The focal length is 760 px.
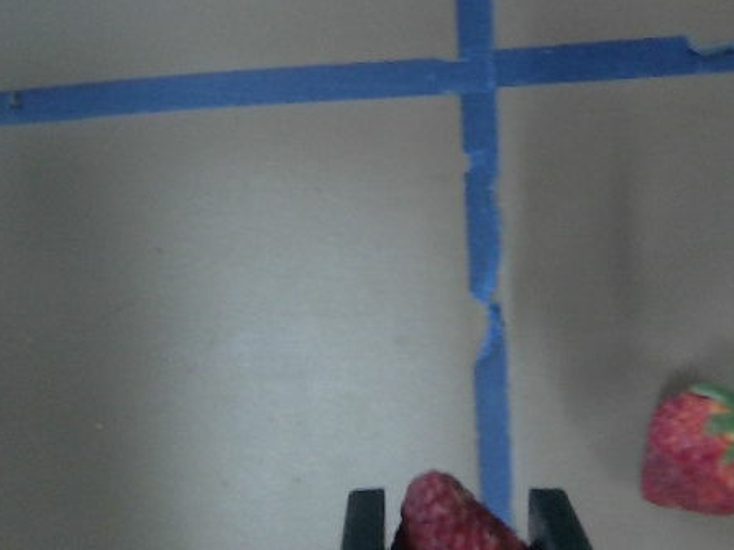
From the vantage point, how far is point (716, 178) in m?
0.194

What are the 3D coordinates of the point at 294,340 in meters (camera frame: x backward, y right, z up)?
(-0.226, -0.021, -0.019)

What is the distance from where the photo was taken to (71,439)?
0.248 meters

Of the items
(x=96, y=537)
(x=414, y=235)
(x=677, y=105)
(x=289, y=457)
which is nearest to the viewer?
(x=677, y=105)

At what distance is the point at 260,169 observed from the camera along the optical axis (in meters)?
0.219

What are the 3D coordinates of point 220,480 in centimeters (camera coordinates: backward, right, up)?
(-24.0, -4.5, -6.4)

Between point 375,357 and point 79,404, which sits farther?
point 79,404

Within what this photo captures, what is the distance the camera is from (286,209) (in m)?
0.219

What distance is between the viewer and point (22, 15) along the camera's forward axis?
22.6cm

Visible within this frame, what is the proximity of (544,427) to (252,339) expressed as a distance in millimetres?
89

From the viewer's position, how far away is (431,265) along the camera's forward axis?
0.701ft

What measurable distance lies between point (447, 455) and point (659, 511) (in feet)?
0.202

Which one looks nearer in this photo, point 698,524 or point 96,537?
point 698,524

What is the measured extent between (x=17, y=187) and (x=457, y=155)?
0.440 feet

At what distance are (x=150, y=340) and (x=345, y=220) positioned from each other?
2.85 inches

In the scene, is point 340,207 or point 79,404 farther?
point 79,404

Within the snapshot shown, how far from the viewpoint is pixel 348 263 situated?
218mm

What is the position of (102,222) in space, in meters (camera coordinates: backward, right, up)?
(-0.232, -0.079, 0.016)

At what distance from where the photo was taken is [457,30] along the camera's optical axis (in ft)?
0.658

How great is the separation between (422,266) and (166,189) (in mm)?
79

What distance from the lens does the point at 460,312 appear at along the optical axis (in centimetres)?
21.4

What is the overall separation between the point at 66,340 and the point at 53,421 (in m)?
0.028

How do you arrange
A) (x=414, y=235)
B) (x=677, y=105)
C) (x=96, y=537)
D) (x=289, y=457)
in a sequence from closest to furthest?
(x=677, y=105) < (x=414, y=235) < (x=289, y=457) < (x=96, y=537)
